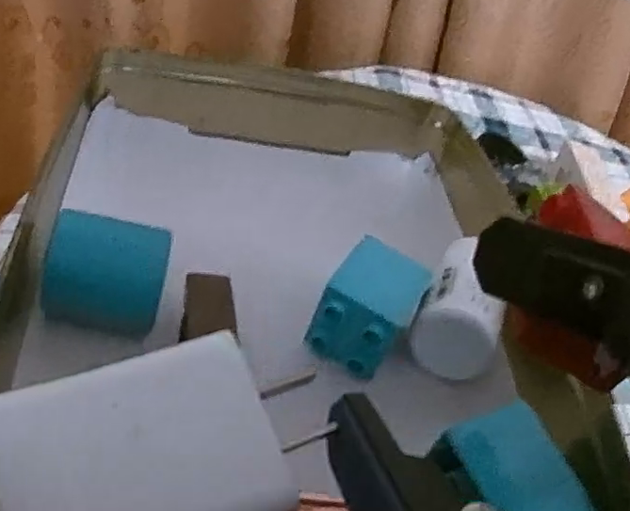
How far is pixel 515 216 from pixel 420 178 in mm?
86

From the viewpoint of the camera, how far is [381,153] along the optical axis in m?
0.326

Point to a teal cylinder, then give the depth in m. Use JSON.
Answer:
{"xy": [107, 271], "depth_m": 0.170}

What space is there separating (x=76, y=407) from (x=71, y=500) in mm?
17

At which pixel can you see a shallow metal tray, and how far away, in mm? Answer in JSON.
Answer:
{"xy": [26, 222], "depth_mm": 164}

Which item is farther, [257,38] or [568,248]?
[257,38]

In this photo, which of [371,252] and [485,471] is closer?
[485,471]

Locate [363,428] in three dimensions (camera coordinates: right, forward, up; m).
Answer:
(0.010, 0.105, -0.032)

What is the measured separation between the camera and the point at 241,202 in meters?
0.269

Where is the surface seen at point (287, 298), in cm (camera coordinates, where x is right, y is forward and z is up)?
(-1.1, 23.1, -1.7)

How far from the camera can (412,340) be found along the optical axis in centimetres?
21.6

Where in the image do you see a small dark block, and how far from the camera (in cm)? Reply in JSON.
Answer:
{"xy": [211, 309], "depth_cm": 18.7}

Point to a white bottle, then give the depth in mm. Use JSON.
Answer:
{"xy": [456, 317], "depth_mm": 204}

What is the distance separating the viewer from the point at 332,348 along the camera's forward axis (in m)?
0.210

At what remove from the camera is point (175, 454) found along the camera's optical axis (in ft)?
0.310

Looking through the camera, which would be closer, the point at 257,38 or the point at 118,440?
the point at 118,440

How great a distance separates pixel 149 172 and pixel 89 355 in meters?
0.110

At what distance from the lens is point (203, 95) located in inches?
11.51

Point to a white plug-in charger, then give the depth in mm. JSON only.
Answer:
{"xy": [127, 458], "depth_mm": 92}

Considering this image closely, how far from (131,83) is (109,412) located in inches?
8.87

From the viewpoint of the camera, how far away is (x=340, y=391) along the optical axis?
0.675ft

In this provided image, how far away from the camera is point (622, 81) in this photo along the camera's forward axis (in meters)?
0.466

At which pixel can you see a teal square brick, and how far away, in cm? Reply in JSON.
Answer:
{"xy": [366, 297], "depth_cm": 20.0}
